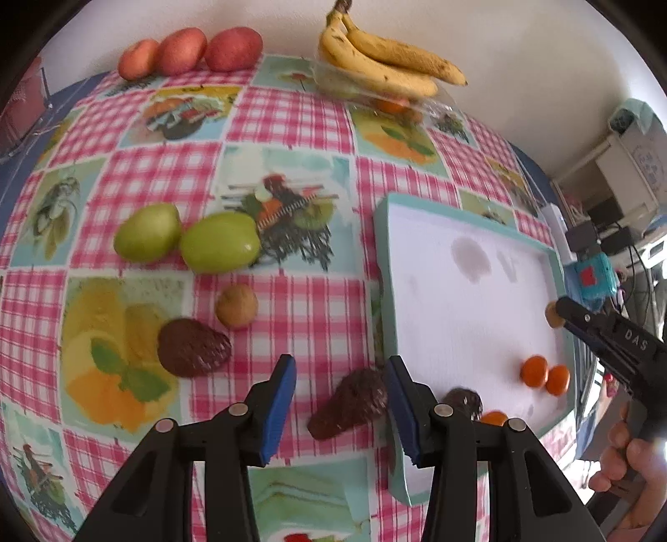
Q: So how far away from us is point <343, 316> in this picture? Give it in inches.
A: 6.8 in
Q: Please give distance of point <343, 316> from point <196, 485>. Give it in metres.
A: 0.155 m
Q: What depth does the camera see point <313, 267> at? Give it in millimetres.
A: 177 mm
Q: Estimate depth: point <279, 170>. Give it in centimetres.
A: 18.9 cm
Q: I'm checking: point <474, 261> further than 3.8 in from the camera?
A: Yep
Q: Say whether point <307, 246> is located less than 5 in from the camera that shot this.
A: Nope
